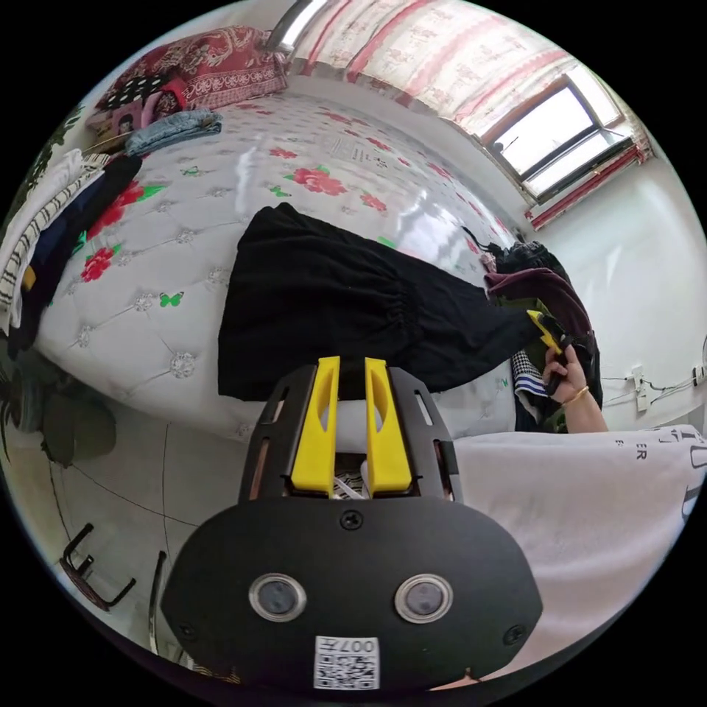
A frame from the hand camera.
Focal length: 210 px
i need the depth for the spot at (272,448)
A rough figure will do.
~69 mm

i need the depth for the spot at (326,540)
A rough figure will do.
~41 mm

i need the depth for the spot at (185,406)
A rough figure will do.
~205 mm

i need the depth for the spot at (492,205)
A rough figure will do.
~1508 mm

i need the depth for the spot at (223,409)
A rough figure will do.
~229 mm

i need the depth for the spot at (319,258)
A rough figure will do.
~309 mm

